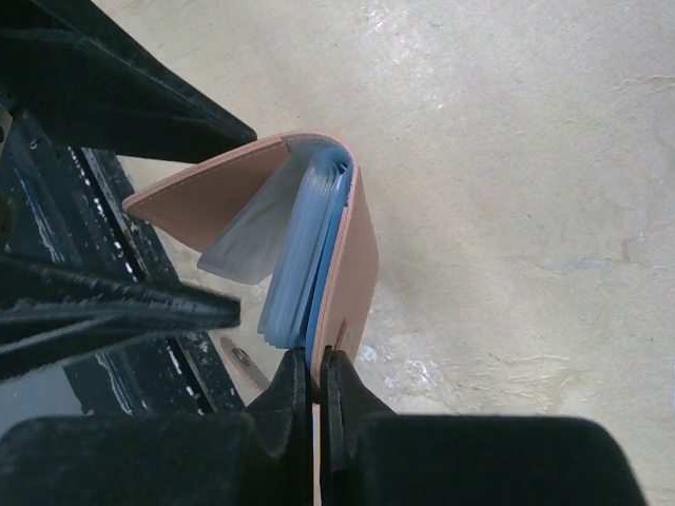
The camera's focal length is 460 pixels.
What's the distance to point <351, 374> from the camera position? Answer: roughly 11.4 cm
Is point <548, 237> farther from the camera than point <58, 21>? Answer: yes
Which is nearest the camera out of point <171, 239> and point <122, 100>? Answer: point <122, 100>
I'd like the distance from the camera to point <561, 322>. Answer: roughly 24.6 cm
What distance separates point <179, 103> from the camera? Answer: roughly 14.3 cm
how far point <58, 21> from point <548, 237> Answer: roughly 23.1 cm
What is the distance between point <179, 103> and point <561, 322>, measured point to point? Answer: roughly 21.5 cm
